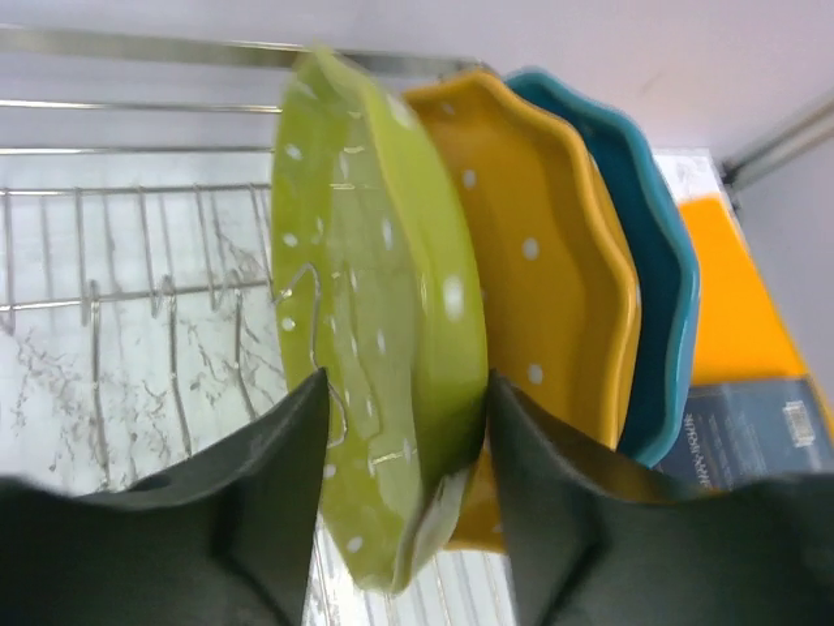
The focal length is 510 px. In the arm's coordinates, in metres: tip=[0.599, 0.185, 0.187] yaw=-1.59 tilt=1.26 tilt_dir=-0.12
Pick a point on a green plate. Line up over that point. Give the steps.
Green plate: pixel (388, 489)
Where the gripper would land: (408, 385)
Offset right in the image ≈ 0.010 m, after correcting for the viewing angle (in raw pixels, the point is left of the landing spot)
Offset up in the image ≈ -0.027 m
Image right, in the arm's axes = (cos(yaw), sin(yaw)) = (cos(-1.59), sin(-1.59)) = (-0.019, -1.000)
Image up, in the arm's axes = (-sin(yaw), cos(yaw)) = (1.000, -0.019)
Move = offset right × image right + offset up × image up = 0.010 × (-0.019, -1.000) + (-0.027) × (1.000, -0.019) = (-0.027, -0.009) m
Goal = tip + move = (0.599, 0.185) + (-0.027, -0.009) = (0.572, 0.176) m
Distance to move = √((-0.027)² + (-0.009)²) = 0.028 m
Lined up to begin with (within 0.02 m)? 0.028 ≥ 0.02, so no
